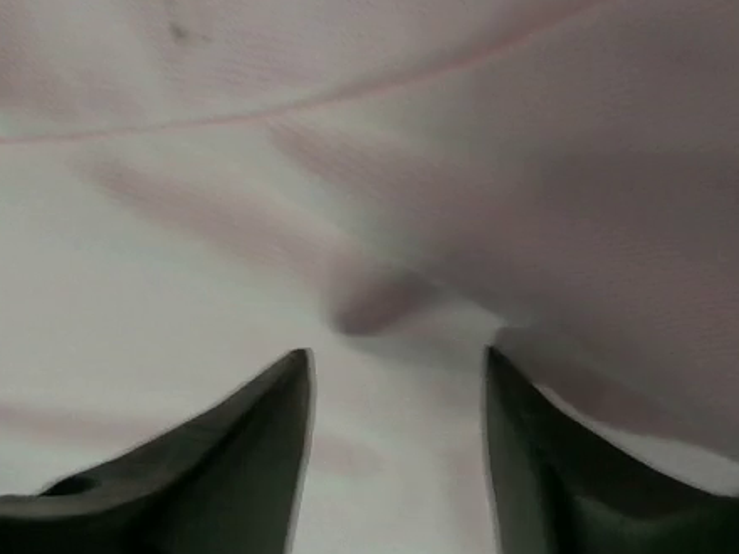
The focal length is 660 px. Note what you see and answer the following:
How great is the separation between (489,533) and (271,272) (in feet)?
0.32

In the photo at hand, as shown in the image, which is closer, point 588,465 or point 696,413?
point 588,465

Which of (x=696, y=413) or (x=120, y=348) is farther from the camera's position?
(x=120, y=348)

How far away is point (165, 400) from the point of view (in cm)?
20.9

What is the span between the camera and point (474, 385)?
15.7 centimetres

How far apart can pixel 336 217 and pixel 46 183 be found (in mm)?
81

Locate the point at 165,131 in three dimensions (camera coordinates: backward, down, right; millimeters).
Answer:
(-149, -32, -45)

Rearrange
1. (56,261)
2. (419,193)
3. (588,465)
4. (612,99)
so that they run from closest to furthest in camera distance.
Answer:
(588,465), (612,99), (419,193), (56,261)

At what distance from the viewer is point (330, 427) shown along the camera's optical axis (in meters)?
0.19

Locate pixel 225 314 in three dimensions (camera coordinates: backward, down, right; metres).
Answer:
(-0.176, 0.010, -0.037)

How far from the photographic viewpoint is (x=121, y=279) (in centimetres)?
18.4

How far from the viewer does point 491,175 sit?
0.12m

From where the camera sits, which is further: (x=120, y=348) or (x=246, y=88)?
(x=120, y=348)

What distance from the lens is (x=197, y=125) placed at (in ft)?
0.47

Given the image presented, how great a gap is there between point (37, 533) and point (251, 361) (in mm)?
136

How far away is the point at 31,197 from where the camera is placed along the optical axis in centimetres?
17.9

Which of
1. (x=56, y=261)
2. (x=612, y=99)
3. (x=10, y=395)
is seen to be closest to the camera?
(x=612, y=99)

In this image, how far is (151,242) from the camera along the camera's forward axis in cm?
17.1

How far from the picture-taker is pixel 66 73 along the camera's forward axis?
150mm

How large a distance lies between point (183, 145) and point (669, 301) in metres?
0.11

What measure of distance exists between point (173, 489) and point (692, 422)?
112mm

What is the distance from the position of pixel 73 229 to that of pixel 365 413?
0.09 m

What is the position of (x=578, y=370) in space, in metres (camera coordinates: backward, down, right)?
(-0.142, 0.021, 0.046)
